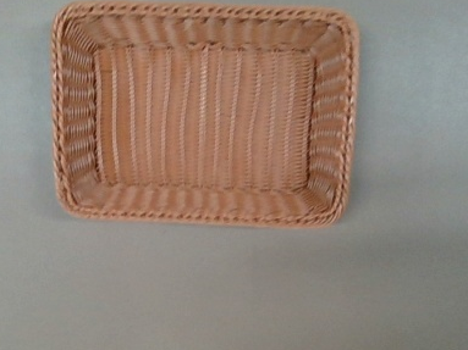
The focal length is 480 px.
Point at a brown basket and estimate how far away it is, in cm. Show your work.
Location: (201, 114)
Edge pixels: (52, 109), (353, 118)
Size in pixels = sqrt((353 - 52)**2 + (118 - 109)**2) = 301 px
Real size ~ 34.3 cm
Distance = focal length * real size / size in pixels = 480 * 34.3 / 301 = 54.7 cm
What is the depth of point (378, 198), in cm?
61.2
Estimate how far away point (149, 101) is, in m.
0.595
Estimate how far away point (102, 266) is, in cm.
63.9
